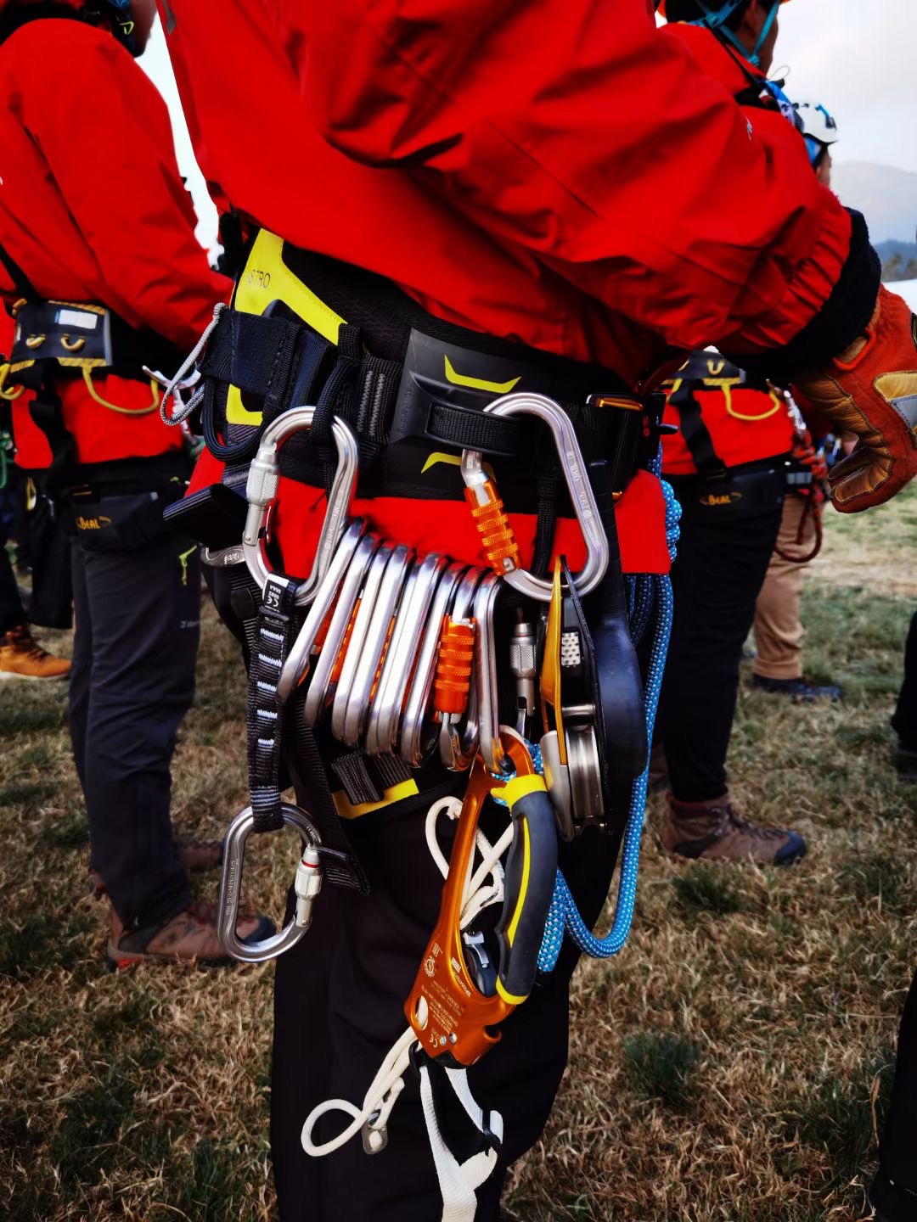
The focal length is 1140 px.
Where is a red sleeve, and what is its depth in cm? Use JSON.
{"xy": [122, 180], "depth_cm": 184.7}
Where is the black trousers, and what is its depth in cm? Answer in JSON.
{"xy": [132, 713], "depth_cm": 215.2}
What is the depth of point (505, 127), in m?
0.925
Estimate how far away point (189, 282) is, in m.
1.952
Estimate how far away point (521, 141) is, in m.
0.931
